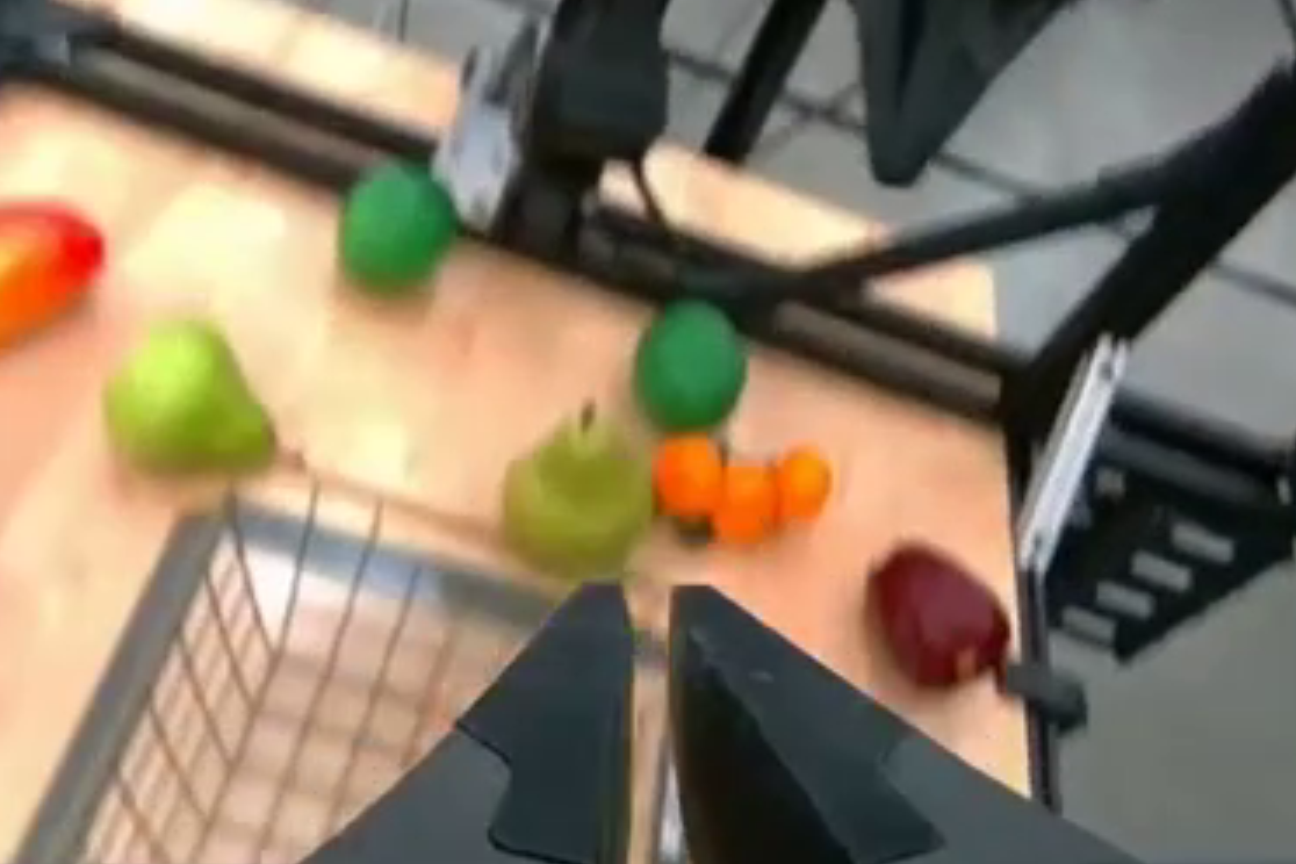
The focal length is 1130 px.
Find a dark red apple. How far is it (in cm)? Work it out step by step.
Location: (931, 607)
Endpoints: (881, 565), (987, 671)
Size in the image = √((987 − 881)² + (671 − 565)²) = 150 px
Actual size ≈ 7.9 cm
Distance from the camera = focal length × actual size ÷ size in the image = 1130 × 7.9 ÷ 150 = 59.5 cm
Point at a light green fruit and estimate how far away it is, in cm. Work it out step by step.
Location: (186, 419)
Endpoints: (116, 447), (245, 377)
Size in the image = √((245 − 116)² + (447 − 377)²) = 147 px
Actual size ≈ 7.2 cm
Distance from the camera = focal length × actual size ÷ size in the image = 1130 × 7.2 ÷ 147 = 55.3 cm
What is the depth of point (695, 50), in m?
2.307
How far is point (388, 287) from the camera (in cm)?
70.6
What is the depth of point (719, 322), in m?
0.695
